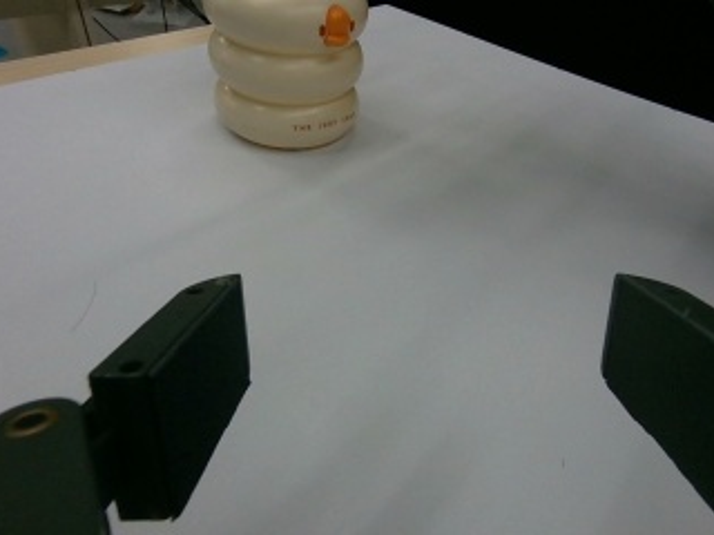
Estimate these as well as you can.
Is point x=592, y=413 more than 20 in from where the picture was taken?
No
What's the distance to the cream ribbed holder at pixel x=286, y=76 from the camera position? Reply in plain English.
As far as I can tell, the cream ribbed holder at pixel x=286, y=76 is 11.7 in from the camera.
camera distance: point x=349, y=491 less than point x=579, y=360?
Yes
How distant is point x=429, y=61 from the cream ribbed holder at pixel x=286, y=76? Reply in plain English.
Measured in 3D, the distance from the cream ribbed holder at pixel x=286, y=76 to point x=429, y=61 is 9.9 in.
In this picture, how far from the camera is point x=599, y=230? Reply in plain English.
Along the camera's viewing axis, point x=599, y=230 is 12.1 in out.
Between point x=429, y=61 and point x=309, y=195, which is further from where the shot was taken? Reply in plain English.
Checking point x=309, y=195 against point x=429, y=61, the farther from the camera turns out to be point x=429, y=61.
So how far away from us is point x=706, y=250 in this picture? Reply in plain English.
Along the camera's viewing axis, point x=706, y=250 is 11.8 in out.
